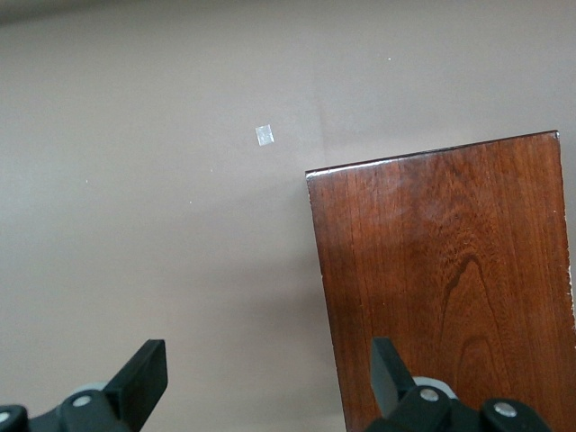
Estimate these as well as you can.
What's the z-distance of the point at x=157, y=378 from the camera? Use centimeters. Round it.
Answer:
14 cm.
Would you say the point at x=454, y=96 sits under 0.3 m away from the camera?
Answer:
no
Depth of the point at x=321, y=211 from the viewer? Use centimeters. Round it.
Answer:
Approximately 36 cm.
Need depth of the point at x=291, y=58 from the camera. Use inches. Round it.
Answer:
It's roughly 22 in from the lens.
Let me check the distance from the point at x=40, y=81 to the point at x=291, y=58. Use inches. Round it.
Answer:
Close to 16 in.
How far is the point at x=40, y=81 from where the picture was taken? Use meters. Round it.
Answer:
It's roughly 0.57 m from the lens.
